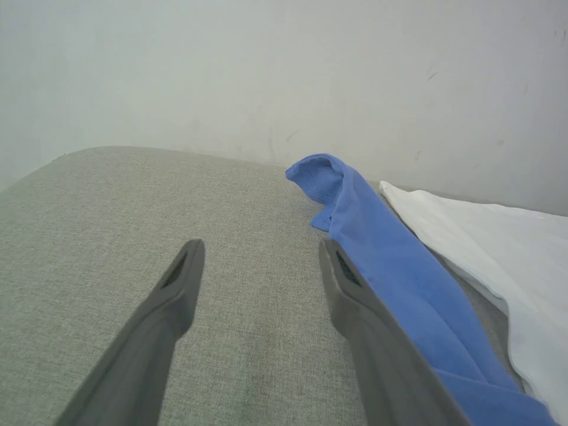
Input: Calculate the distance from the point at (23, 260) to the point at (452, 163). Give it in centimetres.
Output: 60.7
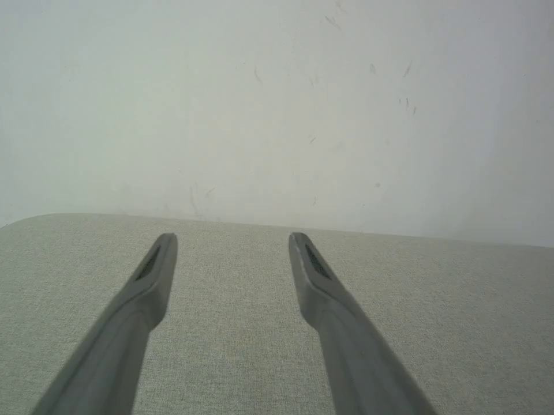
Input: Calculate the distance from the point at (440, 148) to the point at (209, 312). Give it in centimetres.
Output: 55.1
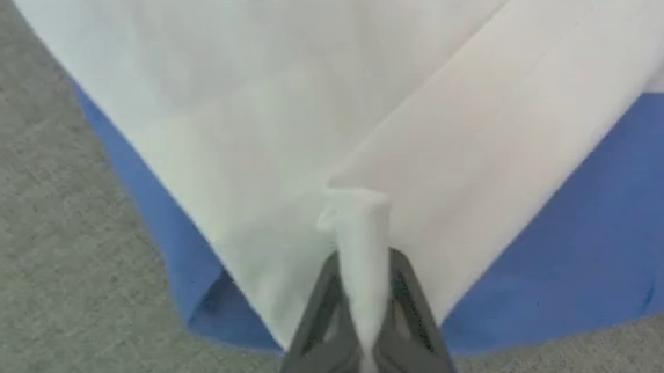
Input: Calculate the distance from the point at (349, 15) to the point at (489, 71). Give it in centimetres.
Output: 3.6
